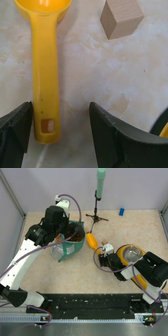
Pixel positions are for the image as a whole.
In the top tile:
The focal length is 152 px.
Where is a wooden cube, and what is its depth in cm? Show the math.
Position in the image: (122, 18)
Edges: (100, 21), (141, 11)
Size in pixels = sqrt((141 - 100)^2 + (21 - 11)^2) = 42 px
Actual size: about 4.3 cm
Distance from the camera = focal length * actual size / size in pixels = 152 * 4.3 / 42 = 15.6 cm
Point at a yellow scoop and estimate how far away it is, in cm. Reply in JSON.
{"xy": [45, 70], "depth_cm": 13.3}
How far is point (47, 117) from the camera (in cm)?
12.8
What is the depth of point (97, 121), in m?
0.12
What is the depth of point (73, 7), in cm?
18.6
